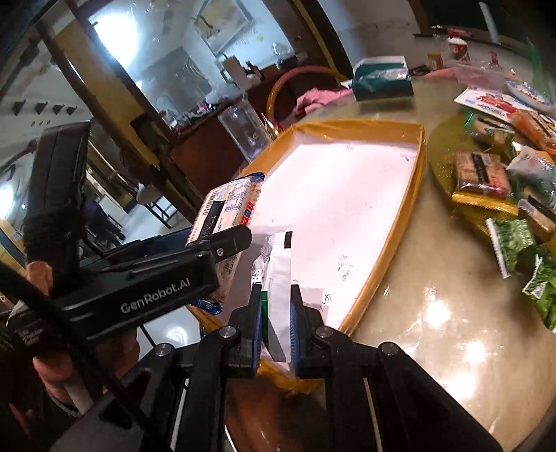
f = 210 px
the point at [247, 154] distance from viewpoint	48 cm.
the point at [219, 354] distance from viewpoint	7 cm.
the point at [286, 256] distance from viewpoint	13 cm.
